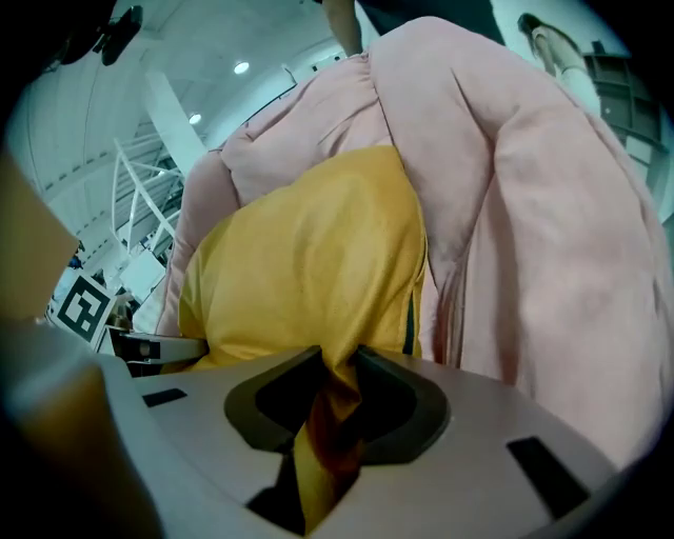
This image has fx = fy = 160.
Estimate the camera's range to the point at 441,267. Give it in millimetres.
158
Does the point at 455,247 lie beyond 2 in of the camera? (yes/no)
yes
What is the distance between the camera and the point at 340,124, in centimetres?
19.0
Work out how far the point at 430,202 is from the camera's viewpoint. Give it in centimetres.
14.0
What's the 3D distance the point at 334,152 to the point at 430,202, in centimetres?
16.7
